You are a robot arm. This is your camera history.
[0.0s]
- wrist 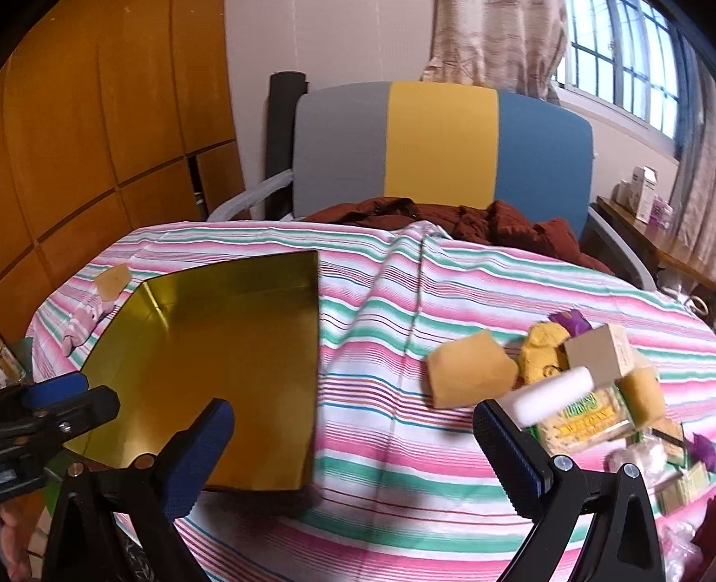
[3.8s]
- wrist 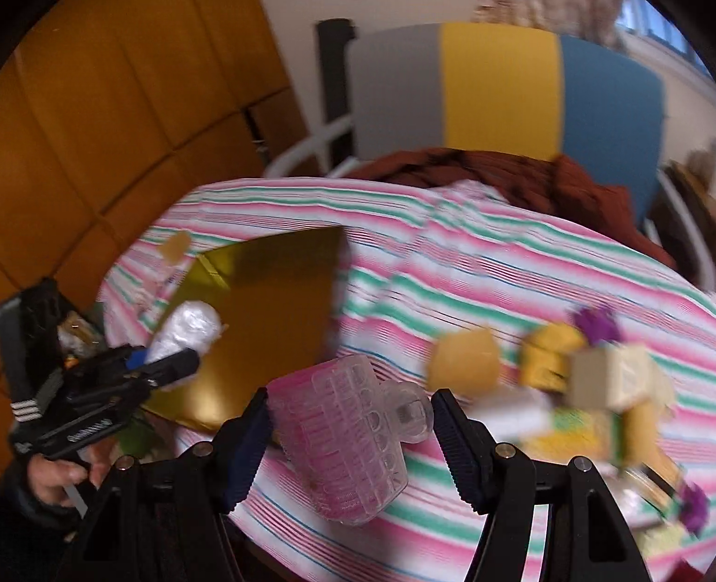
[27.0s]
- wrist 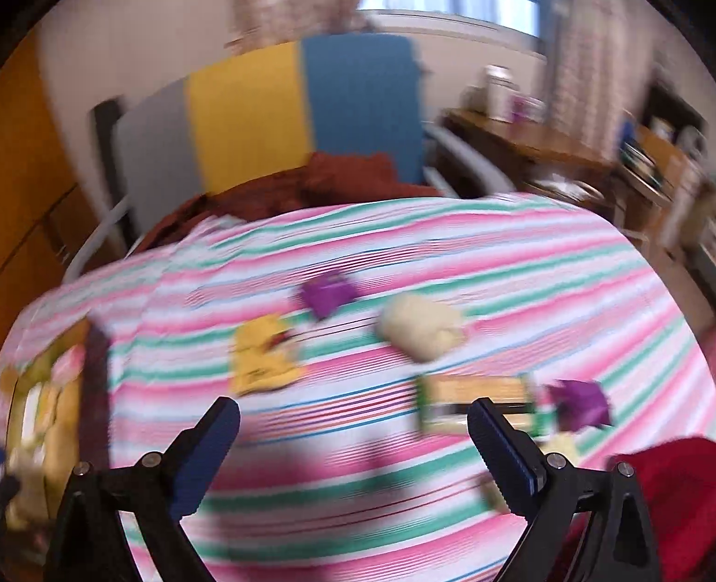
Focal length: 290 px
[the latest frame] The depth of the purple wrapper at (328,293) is 29 centimetres.
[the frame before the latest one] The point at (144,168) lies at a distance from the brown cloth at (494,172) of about 118 centimetres.
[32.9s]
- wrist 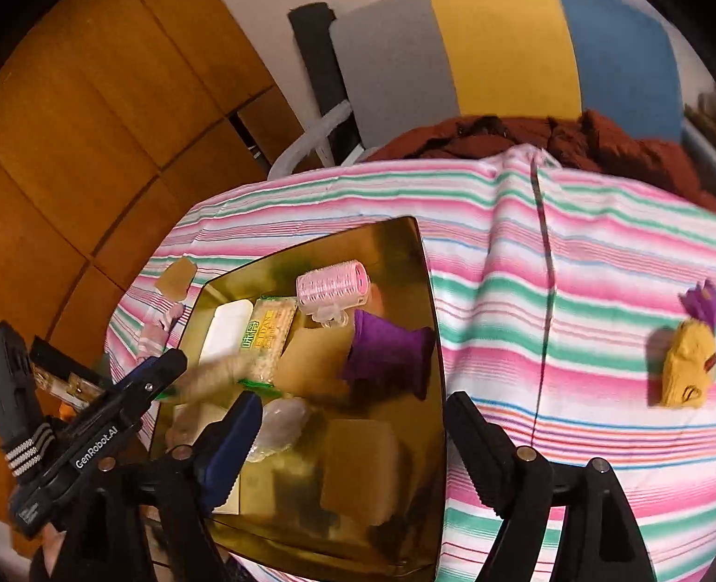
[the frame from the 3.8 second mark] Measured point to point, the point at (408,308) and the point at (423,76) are 88 centimetres apart.
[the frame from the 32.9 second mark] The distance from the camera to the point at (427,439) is 18 centimetres.
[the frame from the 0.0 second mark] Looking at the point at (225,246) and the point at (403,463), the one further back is the point at (225,246).
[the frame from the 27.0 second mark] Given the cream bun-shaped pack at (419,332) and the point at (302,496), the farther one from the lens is the cream bun-shaped pack at (419,332).
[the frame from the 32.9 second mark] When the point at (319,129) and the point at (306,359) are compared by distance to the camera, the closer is the point at (306,359).
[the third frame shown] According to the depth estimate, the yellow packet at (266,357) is 23 centimetres from the camera.
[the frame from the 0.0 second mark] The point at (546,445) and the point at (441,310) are 20 centimetres apart.
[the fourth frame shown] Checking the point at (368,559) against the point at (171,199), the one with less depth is the point at (368,559).
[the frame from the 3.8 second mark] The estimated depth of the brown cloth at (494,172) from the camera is 69 centimetres.
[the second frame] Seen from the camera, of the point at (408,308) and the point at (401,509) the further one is the point at (408,308).
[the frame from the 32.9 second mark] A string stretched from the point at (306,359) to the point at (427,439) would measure 11 centimetres.
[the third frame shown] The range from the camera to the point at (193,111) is 71 centimetres.
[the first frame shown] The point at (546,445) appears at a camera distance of 17 centimetres.
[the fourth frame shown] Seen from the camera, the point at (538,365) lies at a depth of 18 centimetres.
